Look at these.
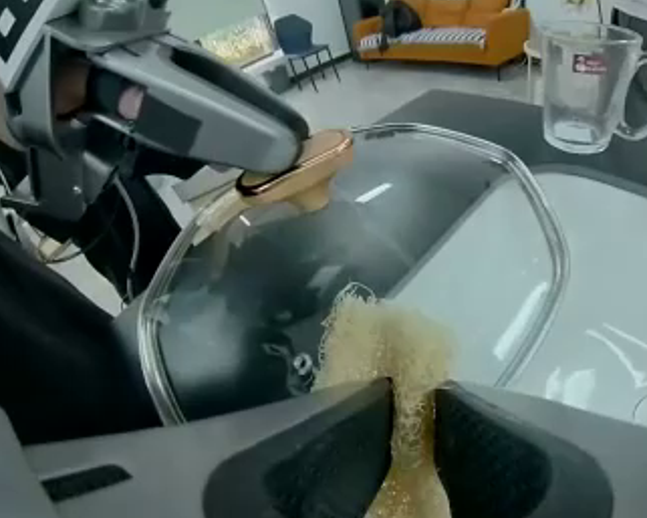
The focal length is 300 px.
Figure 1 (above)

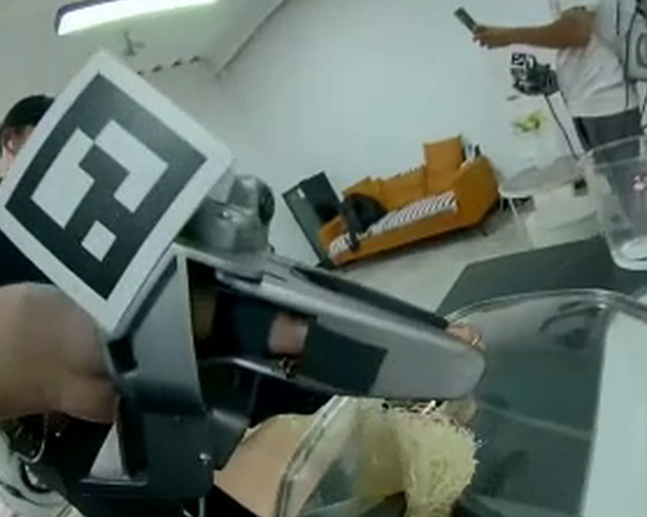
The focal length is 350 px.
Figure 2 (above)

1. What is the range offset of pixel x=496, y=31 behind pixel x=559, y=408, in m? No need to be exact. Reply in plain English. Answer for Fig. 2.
It's 0.86 m farther away.
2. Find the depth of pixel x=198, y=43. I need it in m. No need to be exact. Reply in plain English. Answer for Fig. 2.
Roughly 3.68 m.
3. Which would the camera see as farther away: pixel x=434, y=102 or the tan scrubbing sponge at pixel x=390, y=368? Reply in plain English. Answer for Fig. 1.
Pixel x=434, y=102 is farther.
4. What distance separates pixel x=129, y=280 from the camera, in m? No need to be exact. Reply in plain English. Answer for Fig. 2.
It's about 0.10 m away.
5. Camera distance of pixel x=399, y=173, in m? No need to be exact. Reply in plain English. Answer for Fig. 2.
The camera is 3.40 m from pixel x=399, y=173.
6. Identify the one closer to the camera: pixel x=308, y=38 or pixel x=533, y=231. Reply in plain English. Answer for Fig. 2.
Pixel x=533, y=231 is closest.
